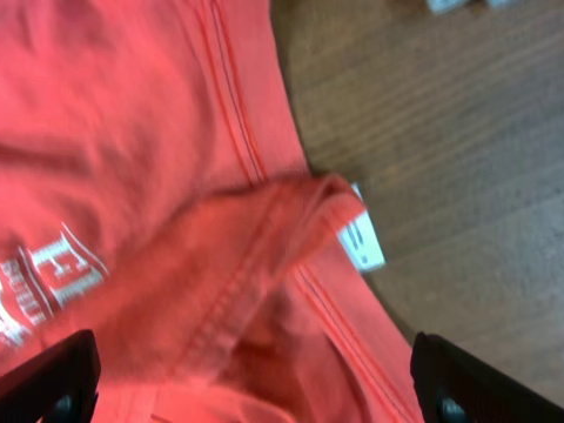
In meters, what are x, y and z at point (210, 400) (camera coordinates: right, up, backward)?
(-0.031, -0.081, -0.162)

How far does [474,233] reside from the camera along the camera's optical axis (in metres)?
0.147

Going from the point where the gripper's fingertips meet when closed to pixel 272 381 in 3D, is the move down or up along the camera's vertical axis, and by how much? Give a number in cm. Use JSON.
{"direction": "down", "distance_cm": 3.9}

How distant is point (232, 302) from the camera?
14.4cm

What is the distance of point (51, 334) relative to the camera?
0.541 ft

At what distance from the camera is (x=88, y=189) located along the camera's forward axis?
154 mm

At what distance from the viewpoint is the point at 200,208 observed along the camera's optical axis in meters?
0.152

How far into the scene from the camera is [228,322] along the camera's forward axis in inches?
5.76

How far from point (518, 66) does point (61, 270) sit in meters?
0.196

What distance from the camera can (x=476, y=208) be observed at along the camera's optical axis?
14.4cm

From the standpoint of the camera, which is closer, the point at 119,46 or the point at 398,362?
the point at 119,46

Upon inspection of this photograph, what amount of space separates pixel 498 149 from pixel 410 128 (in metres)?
0.032

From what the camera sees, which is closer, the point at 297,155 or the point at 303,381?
the point at 297,155

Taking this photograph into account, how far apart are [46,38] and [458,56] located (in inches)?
5.98

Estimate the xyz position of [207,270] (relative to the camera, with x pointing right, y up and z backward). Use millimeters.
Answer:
(-29, -23, -148)

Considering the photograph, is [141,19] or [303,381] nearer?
[141,19]

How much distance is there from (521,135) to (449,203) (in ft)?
0.108

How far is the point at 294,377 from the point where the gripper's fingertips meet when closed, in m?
0.081

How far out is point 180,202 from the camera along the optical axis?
0.152 metres

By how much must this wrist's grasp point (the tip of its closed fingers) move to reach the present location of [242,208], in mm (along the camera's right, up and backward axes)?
(-11, 36, -53)

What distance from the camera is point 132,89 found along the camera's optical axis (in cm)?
14.3

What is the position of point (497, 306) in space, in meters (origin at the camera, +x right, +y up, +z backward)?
(0.084, -0.037, -0.153)

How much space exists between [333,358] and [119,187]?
115mm

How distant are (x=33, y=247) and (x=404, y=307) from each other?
0.161 m

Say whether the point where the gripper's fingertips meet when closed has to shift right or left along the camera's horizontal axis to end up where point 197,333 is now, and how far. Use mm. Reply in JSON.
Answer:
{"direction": "left", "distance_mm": 28}
